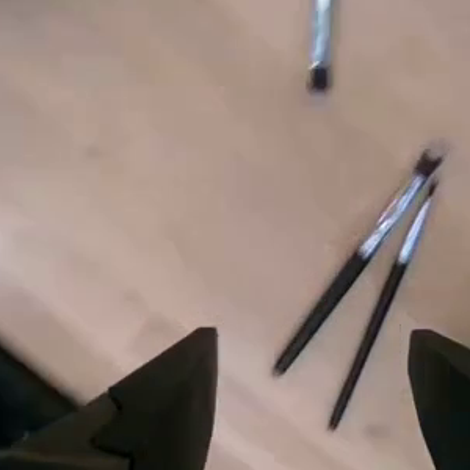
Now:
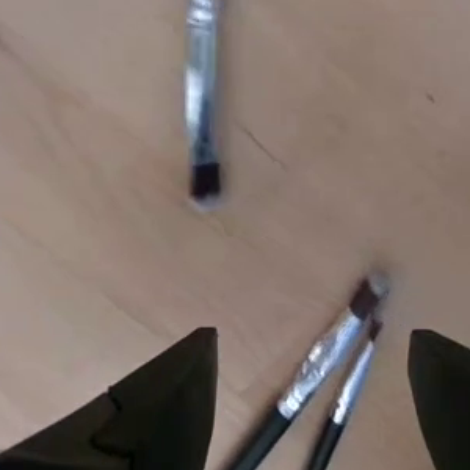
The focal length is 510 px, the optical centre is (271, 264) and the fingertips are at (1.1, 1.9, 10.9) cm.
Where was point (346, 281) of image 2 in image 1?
[412, 153]
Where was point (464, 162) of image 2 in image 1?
out of view
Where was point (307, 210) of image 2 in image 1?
[388, 101]
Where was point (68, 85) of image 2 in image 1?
[234, 16]
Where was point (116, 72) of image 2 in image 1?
[266, 6]
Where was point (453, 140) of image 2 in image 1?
out of view
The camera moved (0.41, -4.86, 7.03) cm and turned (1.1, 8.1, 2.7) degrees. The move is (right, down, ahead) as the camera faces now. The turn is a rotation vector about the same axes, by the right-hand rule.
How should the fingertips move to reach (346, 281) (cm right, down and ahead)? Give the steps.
Match in image 1: (412, 153)
Lens distortion: small
With the camera's turn undone = (412, 153) rotated by (-1.1, -8.1, -2.7) degrees = (332, 161)
Disparity in y = 161 - 281 = -120 px
Pixels from centre = 161 - 264 = -103 px
Depth = (focal length * move down - pixels from centre * move ahead) / disparity = (510 * (-4.86) - (-103) * 7.03) / (-120) = (-2478.6 - (-724.09)) / (-120) = -1754.51 / (-120) = 14.6 cm
Right of the camera = (x - centre x) * depth / focal length = (346 - 271) * 14.6 / 510 = 2.1 cm
Down from the camera = (y - centre y) * depth / focal length = (281 - 264) * 14.6 / 510 = 0.5 cm
Offset = (right, down, depth) - fingertips = (2.1, 0.5, 14.6) - (1.1, 1.9, 10.9) = (1.0, -1.4, 3.7) cm
Between the fingers? no
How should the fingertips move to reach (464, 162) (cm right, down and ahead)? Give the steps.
Match in image 1: out of view, so can't triangulate
Depth ≈ 13.2 cm
Right of the camera = (x - centre x) * depth / focal length = (464 - 271) * 13.2 / 510 = 5.0 cm
Down from the camera = (y - centre y) * depth / focal length = (162 - 264) * 13.2 / 510 = -2.6 cm
Offset = (right, down, depth) - fingertips = (5.0, -2.6, 13.2) - (1.1, 1.9, 10.9) = (3.9, -4.5, 2.3) cm
Between the fingers? no
